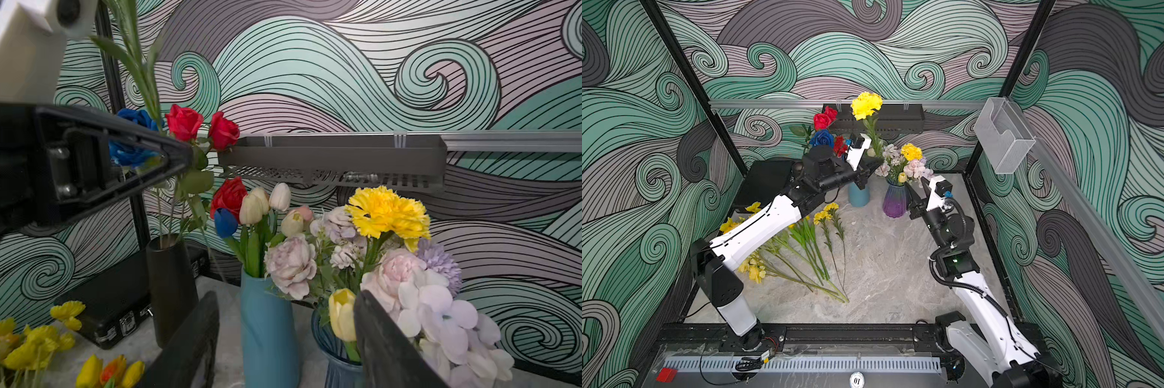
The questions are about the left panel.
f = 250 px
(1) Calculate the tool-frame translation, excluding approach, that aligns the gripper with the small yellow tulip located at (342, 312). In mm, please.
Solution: 50mm right, 115mm down.
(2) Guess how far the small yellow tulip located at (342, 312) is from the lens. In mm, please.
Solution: ~214mm.
